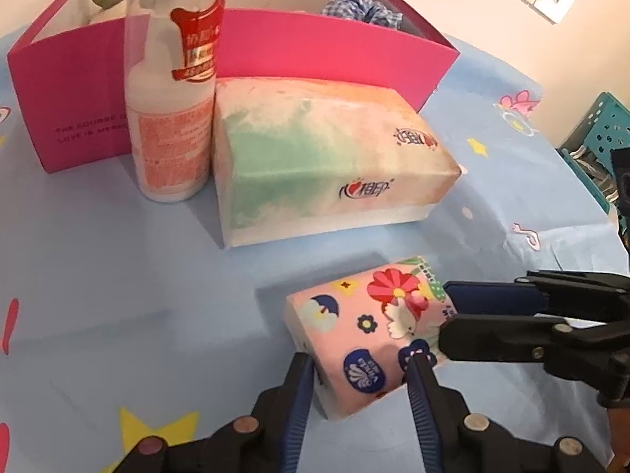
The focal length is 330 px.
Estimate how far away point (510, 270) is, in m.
0.22
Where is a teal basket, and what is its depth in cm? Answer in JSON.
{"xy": [614, 128], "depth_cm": 54.9}
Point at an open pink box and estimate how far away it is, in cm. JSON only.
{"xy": [266, 28], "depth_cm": 12.3}
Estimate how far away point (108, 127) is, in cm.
13.1
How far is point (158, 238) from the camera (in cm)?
14.0
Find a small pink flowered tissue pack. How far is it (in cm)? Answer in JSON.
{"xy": [366, 337], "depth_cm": 12.4}
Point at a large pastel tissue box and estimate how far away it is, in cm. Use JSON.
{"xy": [318, 160], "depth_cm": 13.0}
